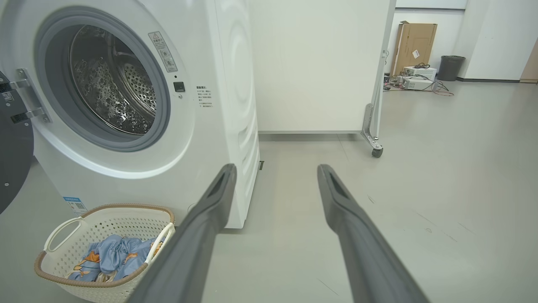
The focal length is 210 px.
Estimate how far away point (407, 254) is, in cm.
56.9
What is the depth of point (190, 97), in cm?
45.2
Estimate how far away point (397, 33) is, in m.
2.436
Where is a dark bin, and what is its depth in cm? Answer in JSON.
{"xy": [451, 61], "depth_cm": 226.8}
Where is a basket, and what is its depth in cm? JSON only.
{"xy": [141, 221], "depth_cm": 60.7}
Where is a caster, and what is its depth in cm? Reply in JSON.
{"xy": [376, 152], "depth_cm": 101.0}
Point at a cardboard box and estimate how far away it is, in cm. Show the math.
Position in the image: (415, 36)
Opposite edges: (395, 46), (430, 52)
Apparent size = sqrt((430 - 395)^2 + (52 - 46)^2) = 36 px
Physical size: about 44.1 cm
Distance = focal length * physical size / apparent size = 210 * 44.1 / 36 = 257.2 cm
